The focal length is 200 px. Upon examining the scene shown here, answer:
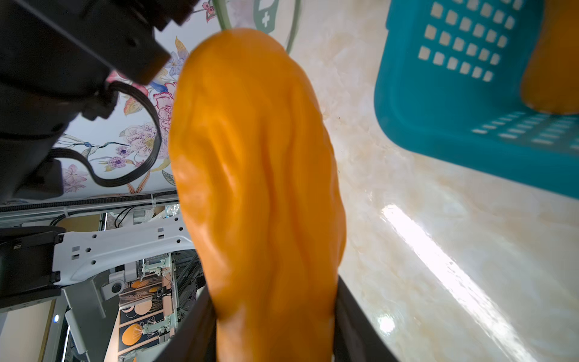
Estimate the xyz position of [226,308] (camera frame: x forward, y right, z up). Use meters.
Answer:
(0.066, -0.018, -0.041)

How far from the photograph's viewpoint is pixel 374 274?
0.25 metres

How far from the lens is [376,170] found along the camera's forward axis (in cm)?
24.4

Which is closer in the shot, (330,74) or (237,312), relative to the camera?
(237,312)

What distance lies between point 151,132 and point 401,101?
598 mm

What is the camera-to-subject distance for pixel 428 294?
0.20m

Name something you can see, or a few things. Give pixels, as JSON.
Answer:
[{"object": "orange mango", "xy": [257, 163]}]

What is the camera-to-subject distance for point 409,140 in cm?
11.6

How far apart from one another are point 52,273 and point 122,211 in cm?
36.9

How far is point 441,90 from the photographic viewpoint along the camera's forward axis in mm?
136

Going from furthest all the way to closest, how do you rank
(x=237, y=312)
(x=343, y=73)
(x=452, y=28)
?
(x=343, y=73) → (x=452, y=28) → (x=237, y=312)

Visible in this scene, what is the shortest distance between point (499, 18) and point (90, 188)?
0.82 m

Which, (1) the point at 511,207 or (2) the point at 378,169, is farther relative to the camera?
(2) the point at 378,169

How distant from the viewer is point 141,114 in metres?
0.51

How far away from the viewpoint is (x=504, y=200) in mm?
157

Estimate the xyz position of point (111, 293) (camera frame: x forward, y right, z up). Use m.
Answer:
(0.549, -0.466, -0.305)

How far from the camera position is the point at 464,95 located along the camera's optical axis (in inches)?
5.55

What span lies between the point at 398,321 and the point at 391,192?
0.14 m
